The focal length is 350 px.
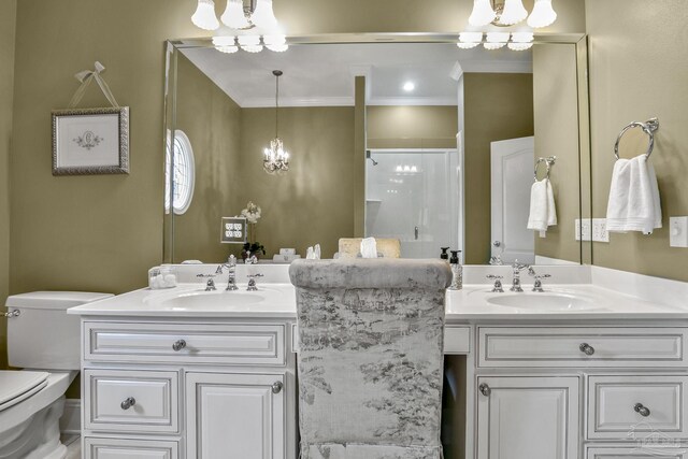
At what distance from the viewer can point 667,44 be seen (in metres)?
1.38

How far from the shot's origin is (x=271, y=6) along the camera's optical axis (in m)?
1.83

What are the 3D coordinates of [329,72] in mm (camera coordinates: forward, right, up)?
(1871, -77, 836)

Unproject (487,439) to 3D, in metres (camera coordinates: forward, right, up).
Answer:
(1.24, 0.51, -0.74)

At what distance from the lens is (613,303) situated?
1.38 m

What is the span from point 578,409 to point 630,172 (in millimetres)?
943

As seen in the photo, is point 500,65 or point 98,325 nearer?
point 98,325

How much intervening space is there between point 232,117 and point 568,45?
181 centimetres

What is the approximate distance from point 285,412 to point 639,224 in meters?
1.53

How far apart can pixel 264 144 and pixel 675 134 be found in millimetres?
1784

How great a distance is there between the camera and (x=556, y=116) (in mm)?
1833

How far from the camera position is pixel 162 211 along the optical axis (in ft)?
6.34

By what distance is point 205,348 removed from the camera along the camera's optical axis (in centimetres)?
129

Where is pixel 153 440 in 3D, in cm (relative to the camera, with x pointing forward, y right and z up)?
(131, -71, -79)

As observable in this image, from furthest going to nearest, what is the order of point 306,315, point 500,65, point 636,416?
point 500,65 > point 636,416 > point 306,315

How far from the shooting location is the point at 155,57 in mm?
1930

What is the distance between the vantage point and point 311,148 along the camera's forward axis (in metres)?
1.88

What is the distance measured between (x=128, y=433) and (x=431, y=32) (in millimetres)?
2248

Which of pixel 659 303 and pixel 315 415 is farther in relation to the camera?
pixel 659 303

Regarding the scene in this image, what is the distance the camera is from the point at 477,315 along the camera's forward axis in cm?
122

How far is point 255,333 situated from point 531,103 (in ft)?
5.73

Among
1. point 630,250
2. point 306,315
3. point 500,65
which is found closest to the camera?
point 306,315

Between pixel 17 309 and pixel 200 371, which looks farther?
pixel 17 309
